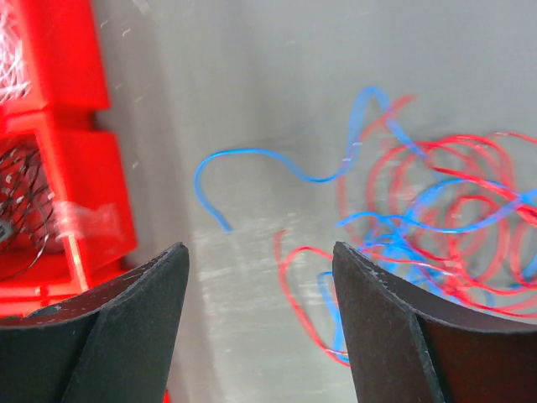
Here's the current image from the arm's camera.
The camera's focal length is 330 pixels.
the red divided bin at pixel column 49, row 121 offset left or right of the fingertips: left: 5.3 inches
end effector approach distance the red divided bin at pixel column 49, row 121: 3.6 inches
